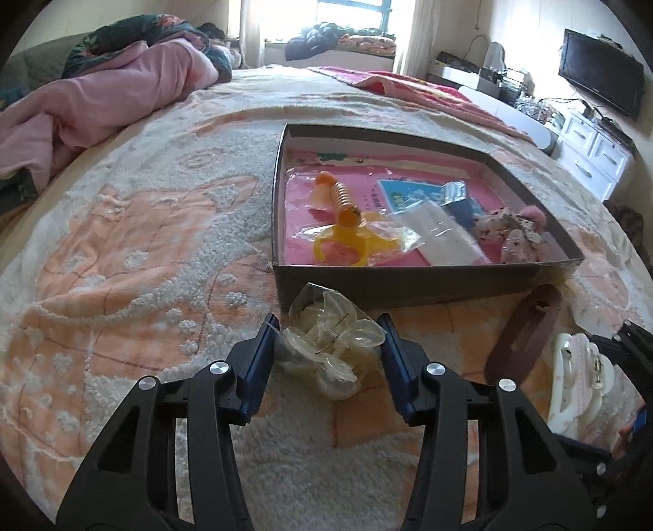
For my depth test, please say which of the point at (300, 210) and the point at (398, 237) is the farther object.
point at (300, 210)
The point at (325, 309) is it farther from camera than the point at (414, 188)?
no
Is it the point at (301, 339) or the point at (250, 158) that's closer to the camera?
point at (301, 339)
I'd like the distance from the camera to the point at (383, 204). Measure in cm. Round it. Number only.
22
